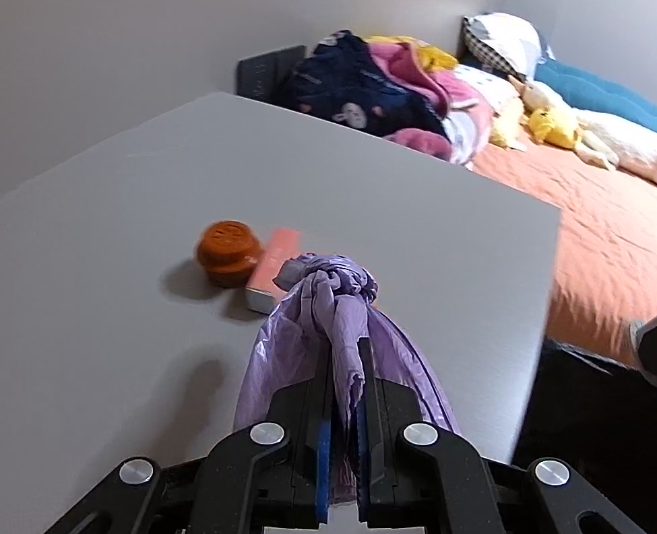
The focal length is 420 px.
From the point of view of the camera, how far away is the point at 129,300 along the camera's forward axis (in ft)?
0.86

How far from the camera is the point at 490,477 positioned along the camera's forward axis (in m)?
0.07

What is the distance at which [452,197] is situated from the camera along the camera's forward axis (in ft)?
1.31

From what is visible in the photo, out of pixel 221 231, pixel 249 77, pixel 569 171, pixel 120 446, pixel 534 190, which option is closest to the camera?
pixel 120 446

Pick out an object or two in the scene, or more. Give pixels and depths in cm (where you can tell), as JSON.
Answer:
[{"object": "pink eraser-like block", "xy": [271, 265]}, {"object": "orange round lid", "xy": [227, 252], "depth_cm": 26.2}, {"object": "knotted purple plastic bag", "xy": [338, 303]}, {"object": "grey table", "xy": [42, 370], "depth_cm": 21.2}]

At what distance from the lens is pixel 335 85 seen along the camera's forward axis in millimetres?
628

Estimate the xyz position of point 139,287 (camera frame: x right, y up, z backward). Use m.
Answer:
(-0.135, -0.015, -0.274)

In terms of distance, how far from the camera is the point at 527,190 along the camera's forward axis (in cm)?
102.2

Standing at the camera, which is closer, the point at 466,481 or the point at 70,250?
the point at 466,481

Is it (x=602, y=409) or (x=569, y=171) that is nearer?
(x=602, y=409)

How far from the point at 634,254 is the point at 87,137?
117.8 centimetres

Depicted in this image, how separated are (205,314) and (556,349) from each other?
342 millimetres

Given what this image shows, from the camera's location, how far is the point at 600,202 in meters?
1.04

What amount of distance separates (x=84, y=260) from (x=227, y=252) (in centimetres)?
13.0

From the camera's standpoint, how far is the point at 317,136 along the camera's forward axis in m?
0.47

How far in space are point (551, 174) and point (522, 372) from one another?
1085 millimetres

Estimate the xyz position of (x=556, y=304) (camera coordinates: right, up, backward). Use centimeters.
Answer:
(47.6, -8.0, -77.7)

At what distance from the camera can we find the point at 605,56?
6.803 feet
